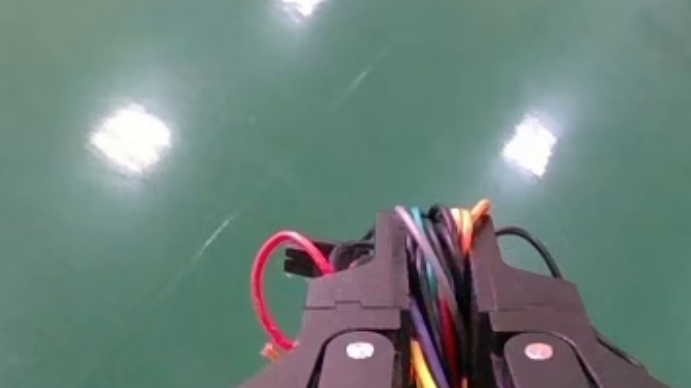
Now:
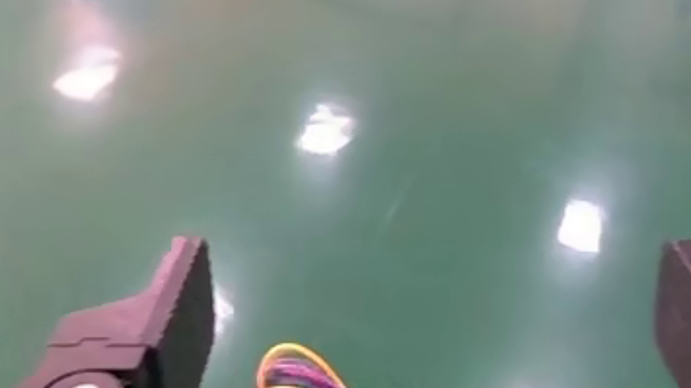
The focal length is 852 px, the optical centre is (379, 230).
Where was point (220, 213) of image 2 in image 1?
[182, 41]
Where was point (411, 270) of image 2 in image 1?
[362, 143]
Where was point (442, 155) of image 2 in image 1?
[420, 37]
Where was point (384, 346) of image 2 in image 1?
[319, 210]
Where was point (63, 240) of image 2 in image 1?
[15, 26]
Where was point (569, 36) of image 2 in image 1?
out of view
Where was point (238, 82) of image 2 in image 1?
out of view
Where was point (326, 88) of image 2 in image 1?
out of view
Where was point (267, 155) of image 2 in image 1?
out of view
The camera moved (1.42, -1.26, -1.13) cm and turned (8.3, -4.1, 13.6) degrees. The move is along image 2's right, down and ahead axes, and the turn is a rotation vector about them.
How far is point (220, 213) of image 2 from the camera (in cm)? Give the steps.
Match in image 1: (182, 41)
Lens distortion: small
Corrected for the turn = (182, 41) rotated by (-8.3, 4.1, -13.6) degrees = (225, 211)
Shift in x = 225 − 220 = 5 px, too small to triangulate
Estimated depth ≈ 192.4 cm
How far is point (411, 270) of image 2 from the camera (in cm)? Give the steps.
Match in image 1: (362, 143)
Lens distortion: small
Corrected for the turn = (362, 143) rotated by (-8.3, 4.1, -13.6) degrees = (417, 265)
Shift in x = 417 − 411 = 6 px, too small to triangulate
Estimated depth ≈ 188.2 cm
